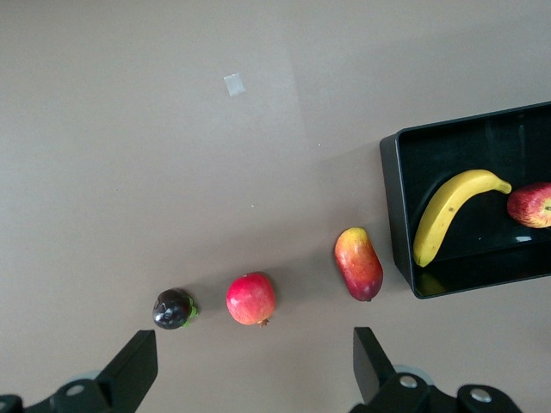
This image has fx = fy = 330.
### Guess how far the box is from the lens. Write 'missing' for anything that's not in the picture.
20.6 inches

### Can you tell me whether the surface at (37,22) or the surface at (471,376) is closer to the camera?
The surface at (37,22)

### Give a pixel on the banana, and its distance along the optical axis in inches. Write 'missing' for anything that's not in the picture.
(448,211), 20.1 inches

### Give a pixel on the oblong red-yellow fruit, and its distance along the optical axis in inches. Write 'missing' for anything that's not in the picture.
(357,263), 20.2 inches

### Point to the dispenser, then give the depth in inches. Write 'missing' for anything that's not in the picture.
missing

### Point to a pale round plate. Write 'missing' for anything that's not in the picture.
missing

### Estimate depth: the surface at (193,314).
21.8 inches

